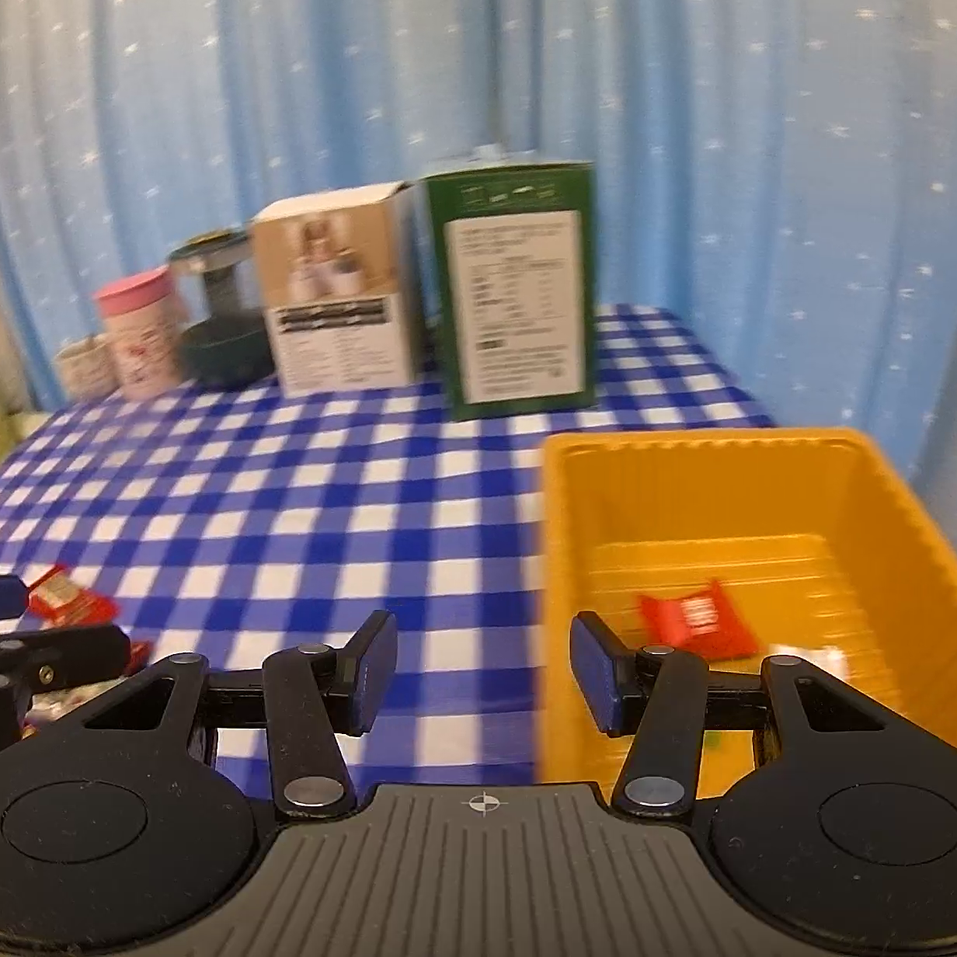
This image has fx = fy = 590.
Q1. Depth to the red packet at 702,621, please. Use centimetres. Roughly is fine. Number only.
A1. 26

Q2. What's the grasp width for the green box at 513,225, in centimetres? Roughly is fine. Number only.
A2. 12

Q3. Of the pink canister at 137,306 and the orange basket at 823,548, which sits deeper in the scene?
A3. pink canister

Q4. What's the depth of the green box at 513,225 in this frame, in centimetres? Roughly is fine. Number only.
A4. 39

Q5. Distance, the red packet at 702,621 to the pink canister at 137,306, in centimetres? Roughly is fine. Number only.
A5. 62

